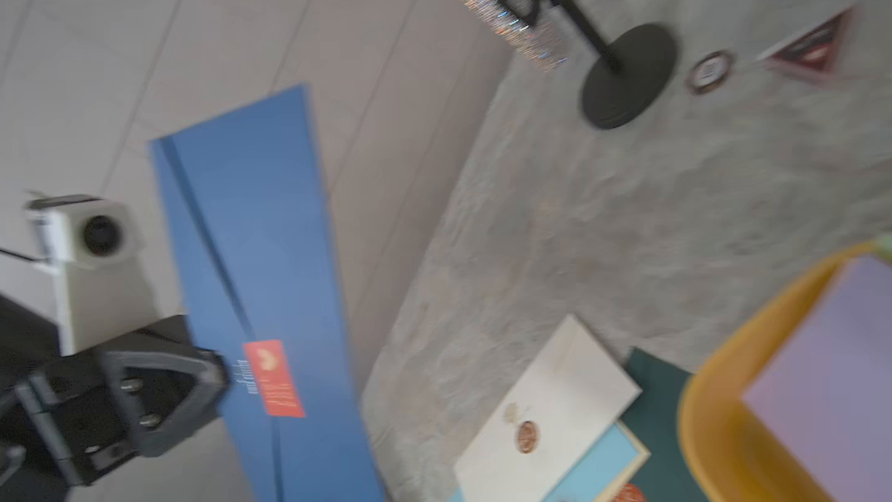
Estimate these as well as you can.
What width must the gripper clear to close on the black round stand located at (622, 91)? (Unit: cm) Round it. Roughly 7 cm.
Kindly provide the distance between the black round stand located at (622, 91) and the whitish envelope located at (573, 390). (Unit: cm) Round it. It's about 32 cm.
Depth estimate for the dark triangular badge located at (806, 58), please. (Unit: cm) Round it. 34 cm, roughly.
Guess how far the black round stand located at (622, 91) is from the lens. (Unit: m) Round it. It's about 0.47 m away.
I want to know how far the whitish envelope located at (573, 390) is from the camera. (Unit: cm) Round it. Estimated at 41 cm.
